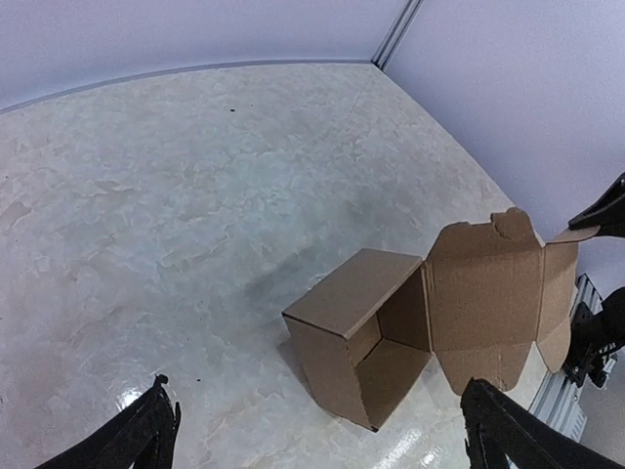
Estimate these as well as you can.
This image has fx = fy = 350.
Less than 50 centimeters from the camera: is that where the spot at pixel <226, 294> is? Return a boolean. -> True
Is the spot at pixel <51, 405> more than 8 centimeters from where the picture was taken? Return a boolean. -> True
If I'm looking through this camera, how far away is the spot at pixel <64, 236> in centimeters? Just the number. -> 27.9
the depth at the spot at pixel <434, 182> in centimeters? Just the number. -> 55.4
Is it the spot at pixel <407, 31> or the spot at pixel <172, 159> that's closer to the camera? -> spot at pixel <172, 159>
